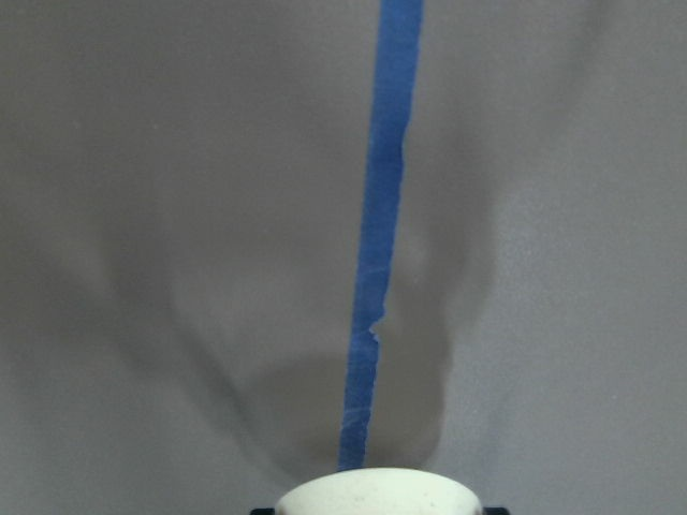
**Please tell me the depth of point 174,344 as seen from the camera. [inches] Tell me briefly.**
6.3 inches or so.

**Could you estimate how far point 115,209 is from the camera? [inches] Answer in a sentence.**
It's roughly 5.4 inches from the lens.

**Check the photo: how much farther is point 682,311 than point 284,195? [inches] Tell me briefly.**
Roughly 0.9 inches.

